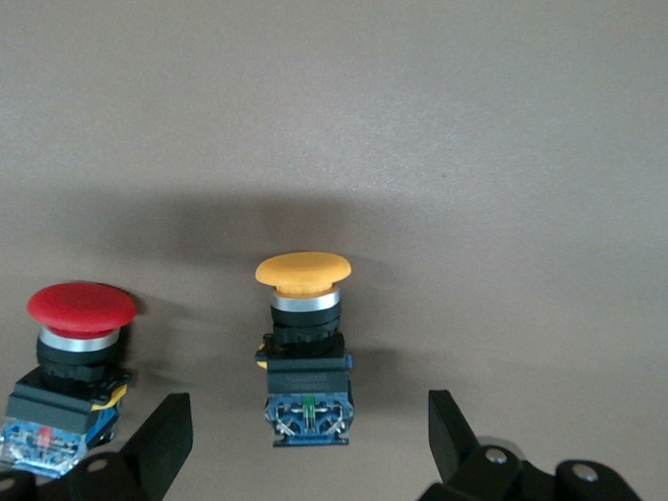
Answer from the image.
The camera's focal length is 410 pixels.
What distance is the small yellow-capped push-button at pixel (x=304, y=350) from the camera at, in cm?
16.8
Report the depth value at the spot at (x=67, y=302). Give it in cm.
16.3
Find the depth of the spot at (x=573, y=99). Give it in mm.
177
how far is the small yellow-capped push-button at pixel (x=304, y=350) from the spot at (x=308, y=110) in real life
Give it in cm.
10.3
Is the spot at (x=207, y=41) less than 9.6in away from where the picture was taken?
yep
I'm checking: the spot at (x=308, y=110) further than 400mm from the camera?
nope
